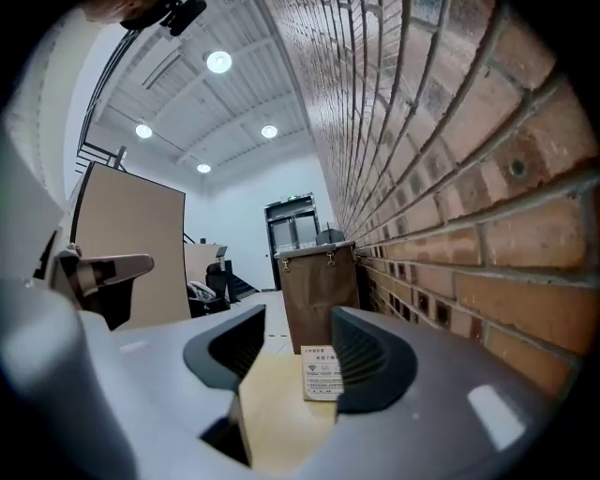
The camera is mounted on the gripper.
I want to know how far the surface at column 202, row 144 is from the camera. (in meters) Leave out the unit. 4.11
Give me the direct distance from the surface at column 202, row 144 to the surface at column 290, row 247. (in meters) Leave out the unit. 5.10
What is the distance between the camera and the surface at column 276, row 174, in meters? Leave out the unit. 5.03
